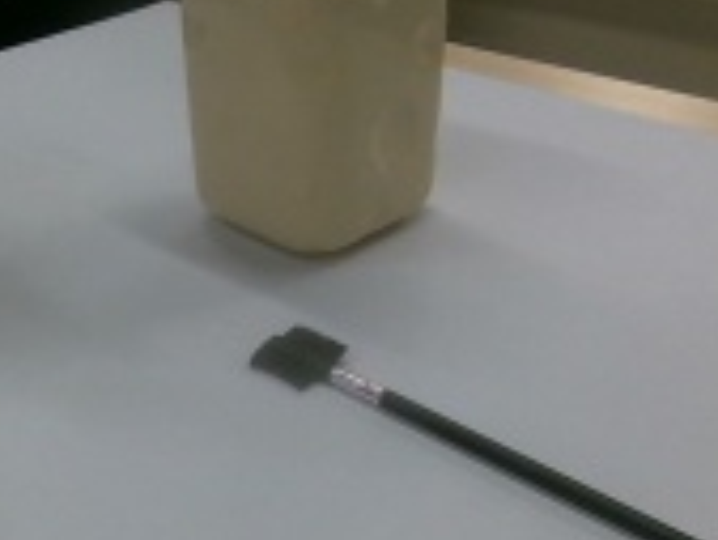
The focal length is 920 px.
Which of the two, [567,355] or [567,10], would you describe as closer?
[567,355]

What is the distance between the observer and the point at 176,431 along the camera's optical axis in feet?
0.92

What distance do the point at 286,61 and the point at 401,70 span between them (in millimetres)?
48

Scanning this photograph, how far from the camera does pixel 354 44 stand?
33.3 centimetres

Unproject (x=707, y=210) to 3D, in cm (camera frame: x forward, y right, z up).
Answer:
(41.5, 14.2, 2.4)

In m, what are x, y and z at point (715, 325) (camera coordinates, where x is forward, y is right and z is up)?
(0.339, 0.120, -0.020)

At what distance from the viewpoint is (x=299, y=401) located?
11.61 inches

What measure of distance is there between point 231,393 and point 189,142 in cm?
21.6

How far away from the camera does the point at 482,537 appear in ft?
0.81

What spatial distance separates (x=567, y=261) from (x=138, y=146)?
0.23 meters

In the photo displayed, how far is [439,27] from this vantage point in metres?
0.36

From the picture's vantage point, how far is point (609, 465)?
27.3 cm

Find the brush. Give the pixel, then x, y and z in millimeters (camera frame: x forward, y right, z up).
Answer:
(550, 482), at (264, 52, -59)

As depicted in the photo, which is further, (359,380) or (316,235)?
(316,235)

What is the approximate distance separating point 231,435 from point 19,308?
0.12m

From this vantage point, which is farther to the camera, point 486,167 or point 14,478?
point 486,167

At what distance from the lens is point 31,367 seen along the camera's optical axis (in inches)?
12.11

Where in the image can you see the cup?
(316, 82)

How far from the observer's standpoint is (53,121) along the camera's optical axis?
0.51 meters
